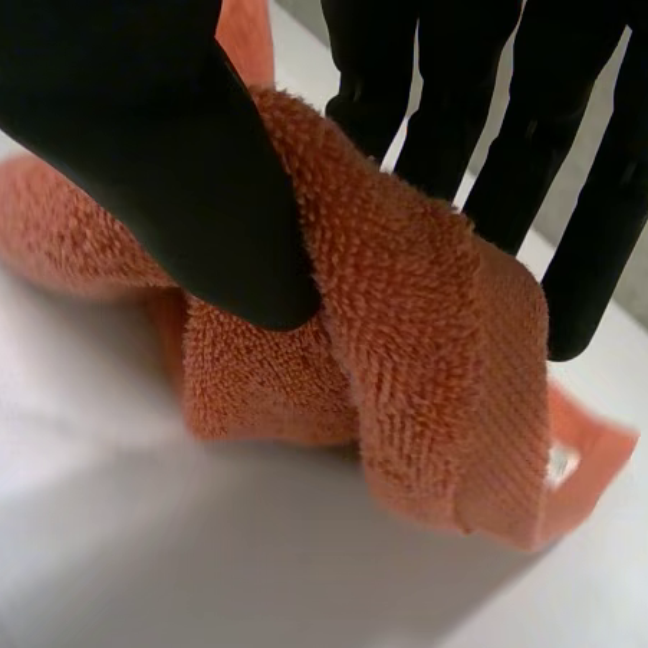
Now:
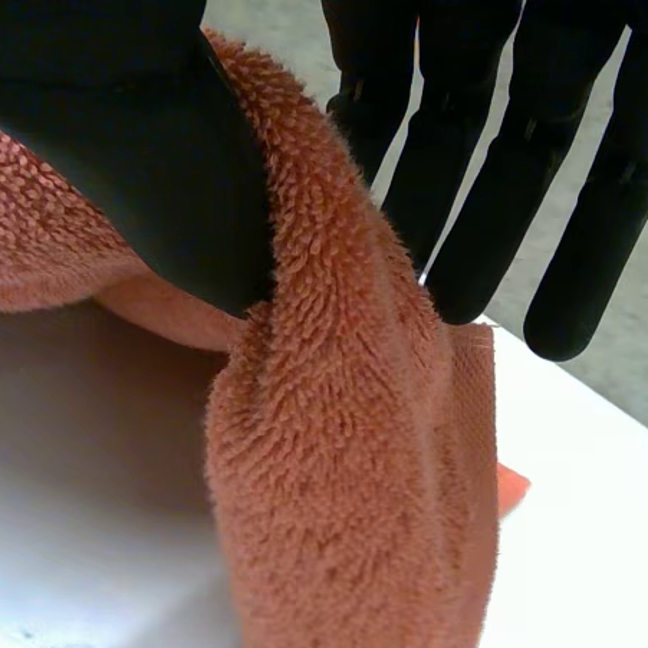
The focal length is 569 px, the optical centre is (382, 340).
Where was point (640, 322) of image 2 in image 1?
out of view
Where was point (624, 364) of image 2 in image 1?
out of view
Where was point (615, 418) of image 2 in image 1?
out of view
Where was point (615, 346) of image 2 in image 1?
out of view
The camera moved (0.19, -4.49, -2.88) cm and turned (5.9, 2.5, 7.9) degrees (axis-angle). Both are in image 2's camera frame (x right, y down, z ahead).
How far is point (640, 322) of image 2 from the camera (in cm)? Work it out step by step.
Match in image 1: out of view, so can't triangulate
Depth ≈ 55.3 cm
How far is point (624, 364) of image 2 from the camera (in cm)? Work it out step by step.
Match in image 1: out of view, so can't triangulate
Depth ≈ 56.7 cm
